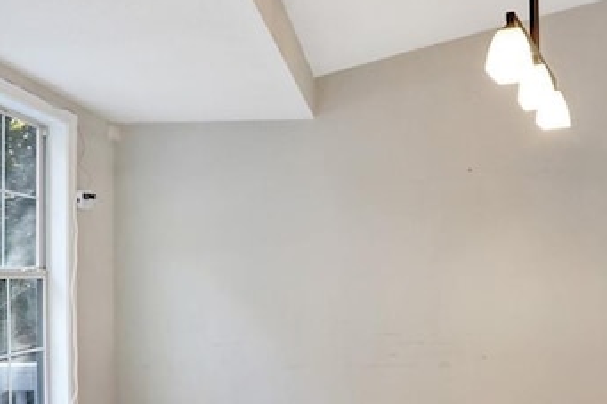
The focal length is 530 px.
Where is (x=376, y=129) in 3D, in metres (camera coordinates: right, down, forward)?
(0.48, -0.45, 3.37)

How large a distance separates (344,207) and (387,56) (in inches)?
38.3

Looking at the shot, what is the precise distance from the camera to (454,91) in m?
3.31

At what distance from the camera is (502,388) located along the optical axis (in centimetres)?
302

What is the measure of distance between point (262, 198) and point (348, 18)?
1.20m

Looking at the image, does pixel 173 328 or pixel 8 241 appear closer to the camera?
pixel 8 241

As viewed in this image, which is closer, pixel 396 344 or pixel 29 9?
pixel 29 9

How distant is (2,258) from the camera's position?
2.84m

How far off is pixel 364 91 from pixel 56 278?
80.3 inches

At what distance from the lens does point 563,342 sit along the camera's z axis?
2.99 meters

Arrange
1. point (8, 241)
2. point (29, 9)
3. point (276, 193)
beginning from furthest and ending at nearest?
point (276, 193), point (8, 241), point (29, 9)

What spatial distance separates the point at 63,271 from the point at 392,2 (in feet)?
7.32

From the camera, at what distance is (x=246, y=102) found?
10.4 ft

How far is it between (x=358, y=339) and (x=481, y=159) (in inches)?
53.9

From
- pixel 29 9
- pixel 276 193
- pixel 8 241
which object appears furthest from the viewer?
pixel 276 193

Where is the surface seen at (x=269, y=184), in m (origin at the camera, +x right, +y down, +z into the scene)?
(-0.19, -0.10, 3.46)

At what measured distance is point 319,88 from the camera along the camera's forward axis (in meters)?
3.46

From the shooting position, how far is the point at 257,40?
234cm

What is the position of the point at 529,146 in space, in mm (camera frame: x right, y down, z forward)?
(1421, -353, 3180)

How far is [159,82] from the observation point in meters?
2.90

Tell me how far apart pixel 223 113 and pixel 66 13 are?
4.11ft

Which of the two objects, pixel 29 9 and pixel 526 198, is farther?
pixel 526 198

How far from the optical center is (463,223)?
10.5ft
